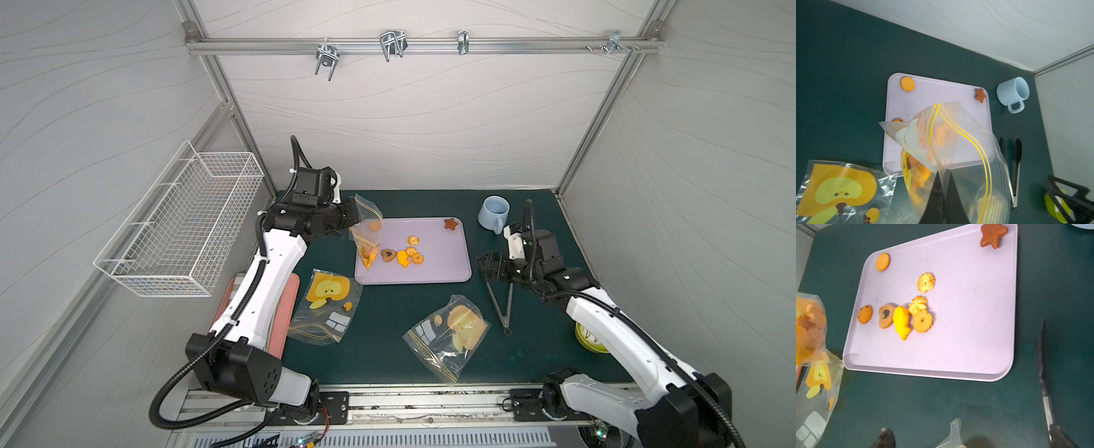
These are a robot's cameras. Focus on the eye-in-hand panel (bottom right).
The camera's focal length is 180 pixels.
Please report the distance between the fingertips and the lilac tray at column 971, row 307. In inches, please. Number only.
9.5

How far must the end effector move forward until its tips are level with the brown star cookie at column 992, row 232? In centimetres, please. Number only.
30.1

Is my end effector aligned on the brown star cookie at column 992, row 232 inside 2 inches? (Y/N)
N

